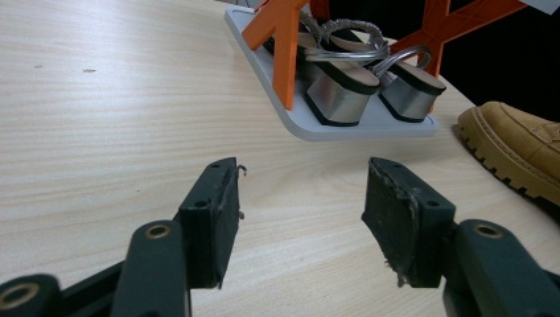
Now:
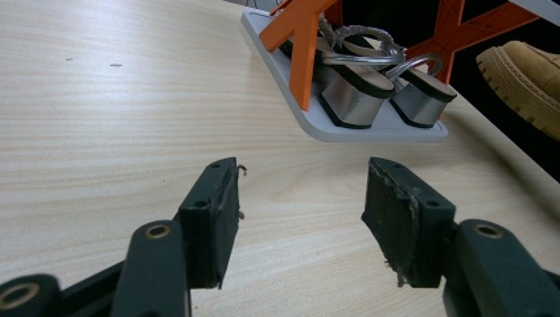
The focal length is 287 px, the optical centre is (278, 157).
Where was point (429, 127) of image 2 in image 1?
[420, 121]
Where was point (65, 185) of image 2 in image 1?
[30, 201]
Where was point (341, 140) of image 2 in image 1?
[328, 139]
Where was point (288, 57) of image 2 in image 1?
[271, 55]
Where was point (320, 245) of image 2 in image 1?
[304, 250]
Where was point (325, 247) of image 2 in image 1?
[310, 252]
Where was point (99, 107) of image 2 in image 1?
[70, 116]
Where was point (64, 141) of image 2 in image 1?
[30, 154]
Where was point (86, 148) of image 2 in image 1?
[54, 160]
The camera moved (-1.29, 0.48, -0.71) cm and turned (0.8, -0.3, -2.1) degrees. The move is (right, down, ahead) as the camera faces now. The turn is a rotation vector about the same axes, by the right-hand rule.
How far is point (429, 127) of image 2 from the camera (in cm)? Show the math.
Match in image 1: (420, 121)
Lens distortion: small
Corrected for the turn = (420, 121) rotated by (-0.8, 0.3, 2.1) degrees = (423, 130)
Shift in x = 423 - 429 = -6 px, too small to triangulate
Estimated depth ~ 37.0 cm
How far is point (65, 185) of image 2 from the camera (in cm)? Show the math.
Match in image 1: (30, 201)
Lens distortion: small
Corrected for the turn = (30, 201) rotated by (-0.8, 0.3, 2.1) degrees = (31, 196)
Shift in x = 31 - 65 = -34 px
Pixels from centre = 31 - 278 = -247 px
Depth = (focal length * move right - pixels from centre * move ahead) / shift = (287 * (-1.29) - (-247) * (-0.71)) / (-34) = (-370.23 - 175.37) / (-34) = -545.6 / (-34) = 16.0 cm
